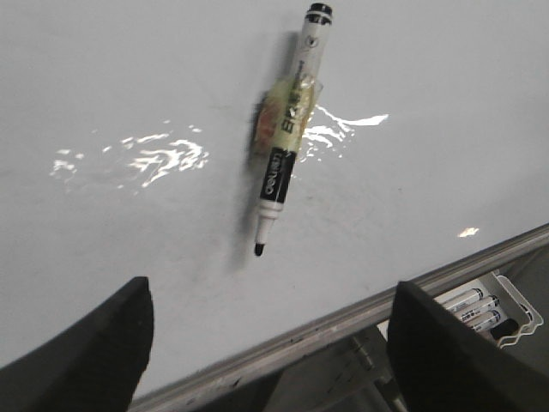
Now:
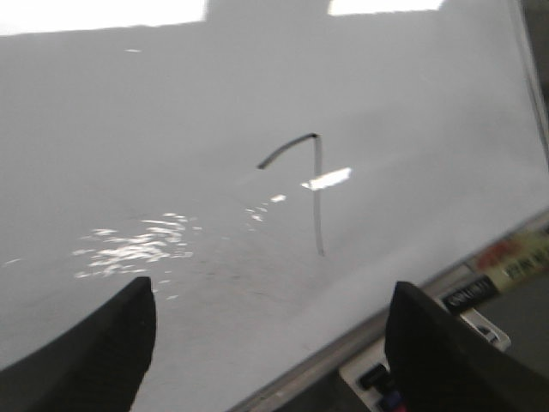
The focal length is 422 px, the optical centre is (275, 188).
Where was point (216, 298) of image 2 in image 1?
[287, 216]
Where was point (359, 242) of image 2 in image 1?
[441, 188]
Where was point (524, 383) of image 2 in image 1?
on the gripper
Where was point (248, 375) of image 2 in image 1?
[305, 303]
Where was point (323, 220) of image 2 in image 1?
[409, 156]
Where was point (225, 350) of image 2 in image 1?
[287, 273]
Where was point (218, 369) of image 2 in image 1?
[277, 290]
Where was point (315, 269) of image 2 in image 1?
[390, 208]
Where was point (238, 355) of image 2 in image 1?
[299, 281]
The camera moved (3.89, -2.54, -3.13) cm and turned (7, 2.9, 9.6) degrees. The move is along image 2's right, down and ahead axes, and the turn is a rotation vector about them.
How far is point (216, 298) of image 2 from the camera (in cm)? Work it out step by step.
Same point in image 1: (287, 216)
Lens distortion: small
With the camera's turn undone = (287, 216) rotated by (-7, -2.9, -9.6) degrees = (275, 268)
Shift in x = 275 − 216 = 59 px
Pixels from centre = 275 − 275 = 0 px
Depth = (focal length × move right − pixels from centre × move ahead) ÷ shift = (422 × 3.89 − 0 × (-3.13)) ÷ 59 = (1641.58 − 0) ÷ 59 = 1641.58 ÷ 59 = 27.8 cm
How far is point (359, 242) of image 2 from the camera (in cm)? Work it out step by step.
Same point in image 1: (441, 188)
Lens distortion: small
With the camera's turn undone = (441, 188) rotated by (-7, -2.9, -9.6) degrees = (419, 213)
Shift in x = 419 − 359 = 60 px
Pixels from centre = 419 − 275 = 144 px
Depth = (focal length × move right − pixels from centre × move ahead) ÷ shift = (422 × 3.89 − 144 × (-3.13)) ÷ 60 = (1641.58 − (-450.72)) ÷ 60 = 2092.3 ÷ 60 = 34.9 cm
